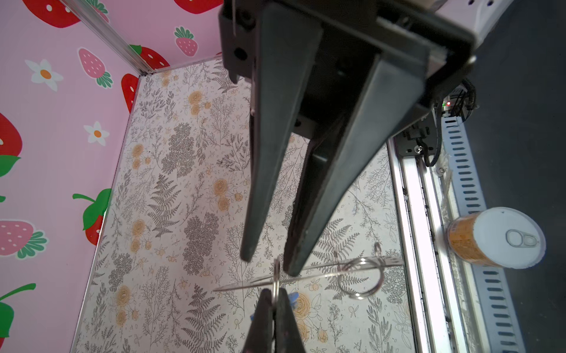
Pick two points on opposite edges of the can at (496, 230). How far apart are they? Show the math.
True size ~ 7.5 cm
Opposite edges: (494, 265), (498, 207)
Size in pixels = sqrt((498 - 494)**2 + (265 - 207)**2) = 58 px
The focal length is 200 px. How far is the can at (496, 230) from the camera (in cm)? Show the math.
Depth = focal length * true size / size in pixels = 200 * 7.5 / 58 = 25.9 cm
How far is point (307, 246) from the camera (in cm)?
7.4
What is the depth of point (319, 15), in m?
0.062
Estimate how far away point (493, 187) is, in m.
0.334
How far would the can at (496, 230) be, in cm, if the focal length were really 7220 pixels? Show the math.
Depth = focal length * true size / size in pixels = 7220 * 7.5 / 58 = 933.6 cm
